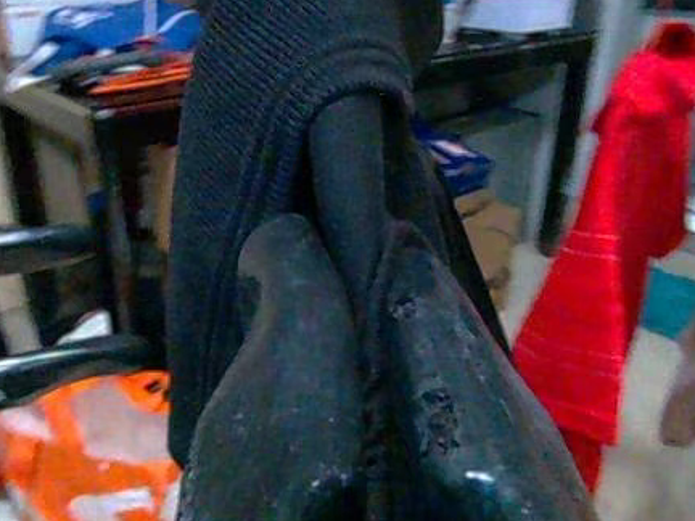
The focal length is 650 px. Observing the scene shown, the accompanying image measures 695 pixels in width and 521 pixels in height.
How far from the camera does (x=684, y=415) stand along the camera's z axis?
0.797m

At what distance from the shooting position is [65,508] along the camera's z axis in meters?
0.854

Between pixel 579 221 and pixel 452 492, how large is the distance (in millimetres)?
589

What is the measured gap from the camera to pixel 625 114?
0.562m

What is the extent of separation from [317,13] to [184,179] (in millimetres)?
37

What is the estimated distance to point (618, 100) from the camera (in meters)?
0.570

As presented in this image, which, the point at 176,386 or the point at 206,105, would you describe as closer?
the point at 206,105

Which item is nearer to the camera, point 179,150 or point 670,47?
point 179,150

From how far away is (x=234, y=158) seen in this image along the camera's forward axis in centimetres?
10.4

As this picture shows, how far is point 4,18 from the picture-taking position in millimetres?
1211

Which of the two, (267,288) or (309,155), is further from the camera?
(309,155)

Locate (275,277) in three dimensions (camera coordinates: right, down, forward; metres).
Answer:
(-0.009, 0.002, 0.077)

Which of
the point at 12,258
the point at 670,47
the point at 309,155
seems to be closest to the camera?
the point at 309,155

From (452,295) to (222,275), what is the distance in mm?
47

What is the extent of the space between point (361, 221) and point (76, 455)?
85.9cm

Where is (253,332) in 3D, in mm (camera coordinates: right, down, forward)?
(-10, 8, 70)

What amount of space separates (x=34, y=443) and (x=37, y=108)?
547 mm

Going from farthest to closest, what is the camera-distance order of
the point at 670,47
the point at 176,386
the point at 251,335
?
the point at 670,47, the point at 176,386, the point at 251,335

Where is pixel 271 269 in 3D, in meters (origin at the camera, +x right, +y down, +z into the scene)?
(-0.010, 0.001, 0.081)

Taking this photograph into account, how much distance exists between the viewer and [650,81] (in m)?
0.567

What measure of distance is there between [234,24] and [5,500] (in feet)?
4.007

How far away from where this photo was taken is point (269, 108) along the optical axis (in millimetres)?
100

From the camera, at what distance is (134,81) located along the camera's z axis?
3.272 feet
